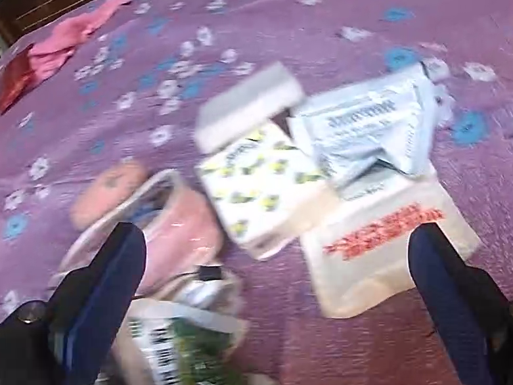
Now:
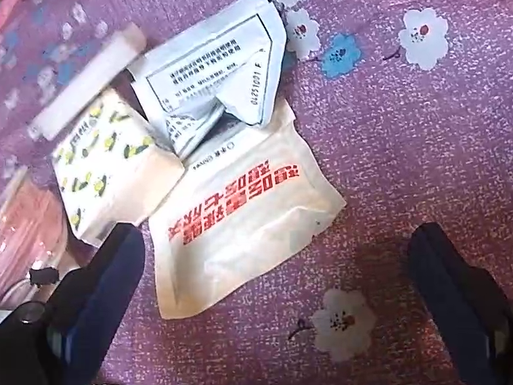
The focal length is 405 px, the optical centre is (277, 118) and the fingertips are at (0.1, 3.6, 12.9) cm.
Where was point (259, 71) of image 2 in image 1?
[413, 132]
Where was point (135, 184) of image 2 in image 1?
[305, 206]
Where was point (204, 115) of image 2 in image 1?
[360, 159]
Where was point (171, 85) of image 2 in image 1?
[326, 127]
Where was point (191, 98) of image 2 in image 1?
[346, 142]
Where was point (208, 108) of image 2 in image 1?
[365, 154]
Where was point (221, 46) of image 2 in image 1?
[379, 104]
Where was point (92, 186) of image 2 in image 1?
[261, 202]
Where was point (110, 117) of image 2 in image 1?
[274, 145]
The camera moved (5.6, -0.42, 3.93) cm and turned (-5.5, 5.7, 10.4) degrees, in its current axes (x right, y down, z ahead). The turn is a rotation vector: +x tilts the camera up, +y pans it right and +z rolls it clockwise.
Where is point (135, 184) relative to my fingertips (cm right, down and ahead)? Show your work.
Match in image 1: (305, 206)
Lens distortion: small
Without the rotation = (305, 206) rotated by (5.5, -5.7, -10.4) degrees = (276, 163)
Parallax in x = 276 - 135 = 141 px
Pixels from centre = 276 - 277 = -1 px
Depth = (focal length × move right - pixels from centre × move ahead) / parallax = (405 × 5.6 - (-1) × 3.93) / 141 = (2268 - (-3.93)) / 141 = 2271.93 / 141 = 16.1 cm
Right of the camera ≈ -6.0 cm
Down from the camera ≈ 2.8 cm
From the fingertips = (right, down, depth) - fingertips = (-6.0, 2.8, 16.1) - (0.1, 3.6, 12.9) = (-6.1, -0.8, 3.2) cm
Would the fingertips close on that exact spot? no
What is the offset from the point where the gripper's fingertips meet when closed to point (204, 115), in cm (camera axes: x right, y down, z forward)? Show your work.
Match in image 1: (360, 159)
Lens distortion: small
Without the rotation = (360, 159) rotated by (5.5, -5.7, -10.4) degrees = (321, 108)
Parallax in x = 321 - 204 = 117 px
Pixels from centre = 321 - 277 = 44 px
Depth = (focal length × move right - pixels from centre × move ahead) / parallax = (405 × 5.6 - 44 × 3.93) / 117 = (2268 - 172.92) / 117 = 2095.08 / 117 = 17.9 cm
Right of the camera = (x - centre x) × depth / focal length = (204 - 277) × 17.9 / 405 = -3.2 cm
Down from the camera = (y - centre y) × depth / focal length = (115 - 118) × 17.9 / 405 = -0.1 cm
From the fingertips = (right, down, depth) - fingertips = (-3.2, -0.1, 17.9) - (0.1, 3.6, 12.9) = (-3.3, -3.7, 5.0) cm
Would the fingertips close on that exact spot? no
